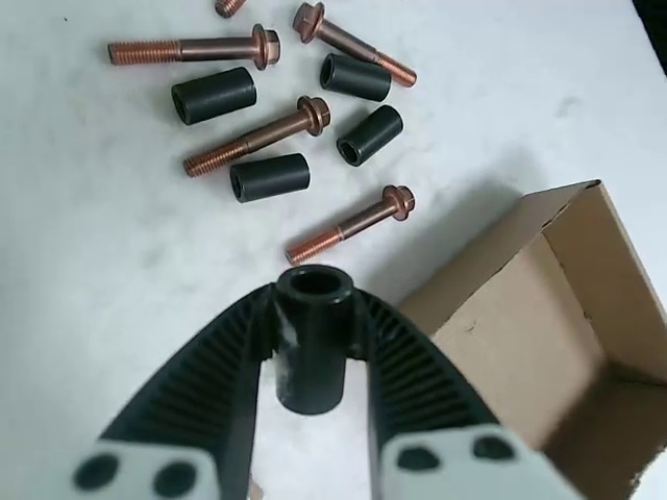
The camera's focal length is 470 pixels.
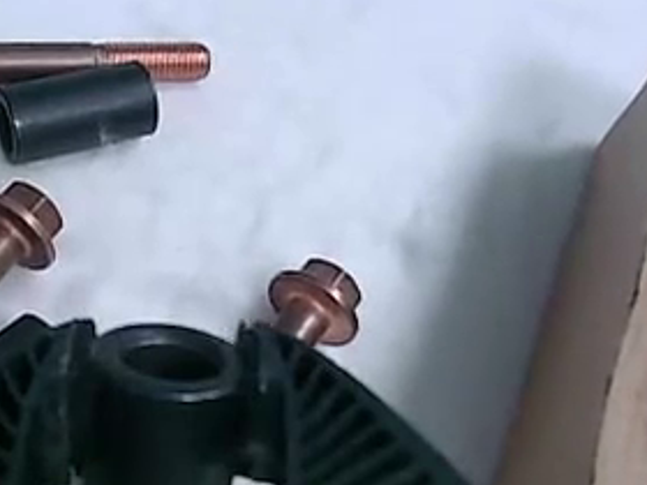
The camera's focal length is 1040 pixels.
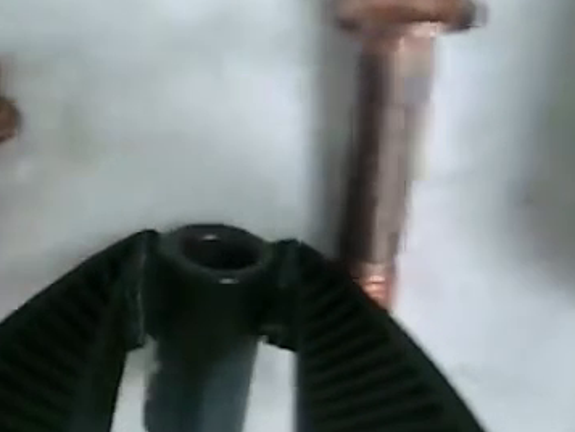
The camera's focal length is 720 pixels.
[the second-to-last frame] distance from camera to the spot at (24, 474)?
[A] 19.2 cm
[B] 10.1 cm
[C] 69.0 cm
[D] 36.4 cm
B
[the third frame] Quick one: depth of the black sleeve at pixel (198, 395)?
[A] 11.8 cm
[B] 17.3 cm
A
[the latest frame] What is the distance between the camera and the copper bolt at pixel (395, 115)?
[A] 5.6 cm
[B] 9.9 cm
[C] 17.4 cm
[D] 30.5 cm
B
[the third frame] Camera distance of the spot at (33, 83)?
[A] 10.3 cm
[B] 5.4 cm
A
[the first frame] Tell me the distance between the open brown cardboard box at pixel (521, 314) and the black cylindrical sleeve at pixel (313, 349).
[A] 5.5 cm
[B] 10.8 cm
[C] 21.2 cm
C
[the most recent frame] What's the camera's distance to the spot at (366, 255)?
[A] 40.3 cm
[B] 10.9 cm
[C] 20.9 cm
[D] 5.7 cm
B
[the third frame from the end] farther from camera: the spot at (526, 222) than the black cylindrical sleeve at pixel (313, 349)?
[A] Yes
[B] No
A
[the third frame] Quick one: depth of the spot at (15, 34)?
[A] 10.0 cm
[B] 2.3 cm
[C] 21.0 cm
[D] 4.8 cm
A
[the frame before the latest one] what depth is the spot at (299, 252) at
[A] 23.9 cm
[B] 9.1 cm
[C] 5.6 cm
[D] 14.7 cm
A
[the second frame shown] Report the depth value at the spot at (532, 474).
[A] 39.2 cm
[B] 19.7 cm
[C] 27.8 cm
B
